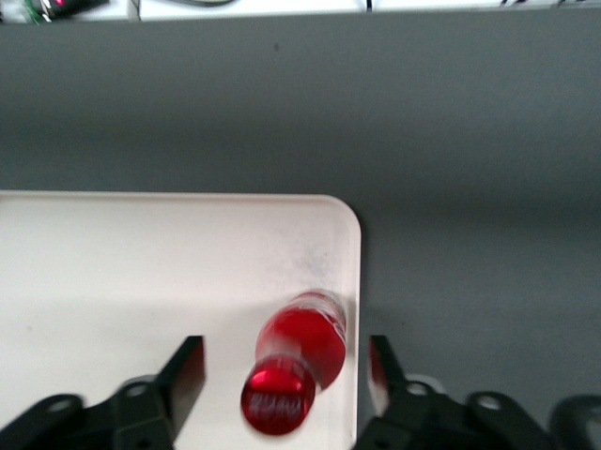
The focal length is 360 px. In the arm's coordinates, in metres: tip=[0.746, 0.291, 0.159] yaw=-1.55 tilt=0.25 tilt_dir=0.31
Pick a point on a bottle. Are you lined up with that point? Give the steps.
Bottle: pixel (296, 358)
Spot straight below the gripper: (294, 329)
Offset right in the image ~ 0.005 m
Offset up in the image ~ -0.008 m
Image right, in the arm's axes = (cos(yaw), sin(yaw)) = (cos(-1.55), sin(-1.55)) = (0.021, -1.000)
Image up, in the arm's axes = (-sin(yaw), cos(yaw)) = (1.000, 0.021)
Move = offset right * image right + offset up * image up = 0.005 * (0.021, -1.000) + (-0.008) * (1.000, 0.021) = (-0.008, -0.005) m
New position = tip + move = (0.746, 0.291) + (-0.008, -0.005) = (0.738, 0.286) m
Distance to move = sqrt((-0.008)**2 + (-0.005)**2) = 0.009 m
Lined up (within 0.02 m)? 0.009 < 0.02, so yes
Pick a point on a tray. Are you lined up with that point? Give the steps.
Tray: pixel (142, 282)
Spot straight below the gripper: (294, 329)
Offset right in the image ~ -0.152 m
Offset up in the image ~ 0.023 m
Image right, in the arm's axes = (cos(yaw), sin(yaw)) = (cos(-1.55), sin(-1.55)) = (0.021, -1.000)
Image up, in the arm's axes = (-sin(yaw), cos(yaw)) = (1.000, 0.021)
Move = offset right * image right + offset up * image up = -0.152 * (0.021, -1.000) + 0.023 * (1.000, 0.021) = (0.020, 0.152) m
New position = tip + move = (0.746, 0.291) + (0.020, 0.152) = (0.766, 0.443) m
Distance to move = sqrt(0.020**2 + 0.152**2) = 0.153 m
Lined up (within 0.02 m)? 0.153 >= 0.02, so no
